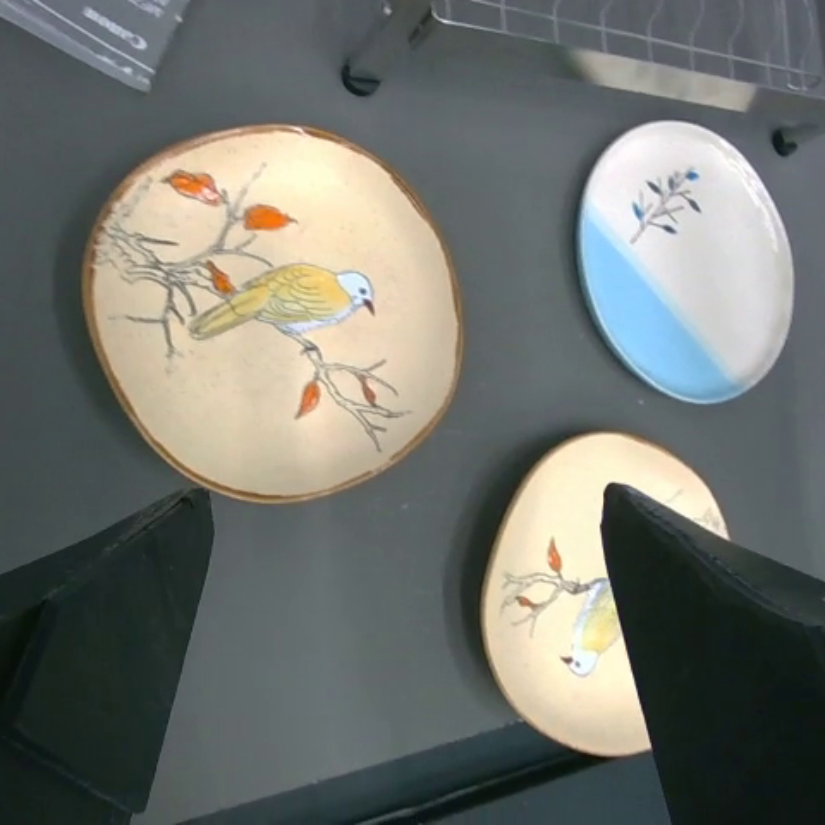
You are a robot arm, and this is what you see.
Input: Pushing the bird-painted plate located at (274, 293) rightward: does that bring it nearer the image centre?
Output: yes
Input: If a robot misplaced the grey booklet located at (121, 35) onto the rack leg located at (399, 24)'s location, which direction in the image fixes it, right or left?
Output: left
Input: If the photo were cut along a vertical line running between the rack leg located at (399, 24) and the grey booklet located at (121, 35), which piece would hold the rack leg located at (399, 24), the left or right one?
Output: right
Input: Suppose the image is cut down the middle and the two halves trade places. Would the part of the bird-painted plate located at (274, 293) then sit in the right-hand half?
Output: yes
